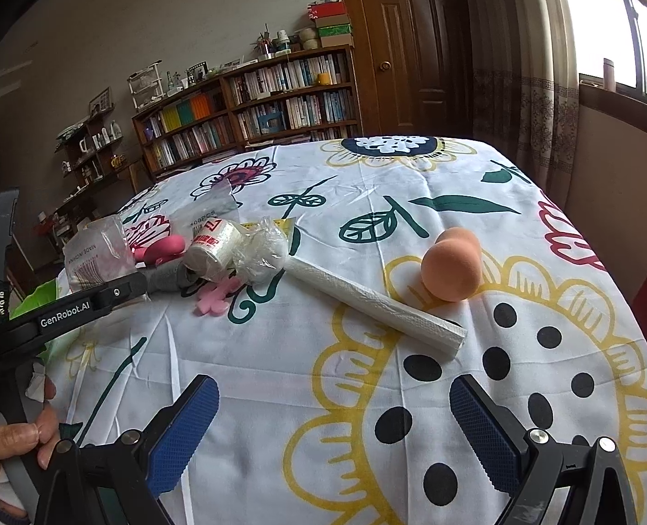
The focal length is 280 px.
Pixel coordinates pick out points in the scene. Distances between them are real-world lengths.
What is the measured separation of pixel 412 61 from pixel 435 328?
2.004 m

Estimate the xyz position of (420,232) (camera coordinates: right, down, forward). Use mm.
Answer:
(80, -26, 224)

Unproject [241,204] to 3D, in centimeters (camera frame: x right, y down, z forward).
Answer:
(-10.0, -7.2, 32.9)

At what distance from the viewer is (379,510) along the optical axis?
8.2 cm

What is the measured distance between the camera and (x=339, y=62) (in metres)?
1.409

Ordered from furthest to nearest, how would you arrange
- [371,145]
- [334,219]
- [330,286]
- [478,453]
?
[371,145], [334,219], [330,286], [478,453]

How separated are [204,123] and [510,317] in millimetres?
2089

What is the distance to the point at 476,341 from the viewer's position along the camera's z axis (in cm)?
13.7

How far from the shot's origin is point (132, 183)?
5.603ft

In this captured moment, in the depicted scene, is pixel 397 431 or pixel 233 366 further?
pixel 233 366

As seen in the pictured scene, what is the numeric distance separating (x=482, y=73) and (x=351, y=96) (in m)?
0.842

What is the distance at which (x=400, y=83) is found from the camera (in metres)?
1.571

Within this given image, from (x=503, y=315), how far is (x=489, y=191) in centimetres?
18.1

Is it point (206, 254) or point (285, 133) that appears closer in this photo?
point (206, 254)

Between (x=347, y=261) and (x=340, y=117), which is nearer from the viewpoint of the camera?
(x=347, y=261)

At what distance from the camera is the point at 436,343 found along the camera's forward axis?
0.137 metres

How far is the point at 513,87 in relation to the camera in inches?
41.37

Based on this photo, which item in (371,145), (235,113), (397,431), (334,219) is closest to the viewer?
(397,431)

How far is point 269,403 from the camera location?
13.4 cm

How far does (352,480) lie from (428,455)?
0.120 feet

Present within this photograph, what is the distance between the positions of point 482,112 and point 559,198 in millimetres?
735

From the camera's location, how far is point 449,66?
1.443 meters

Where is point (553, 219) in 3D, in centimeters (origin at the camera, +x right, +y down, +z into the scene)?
(22.7, -5.1, 21.1)
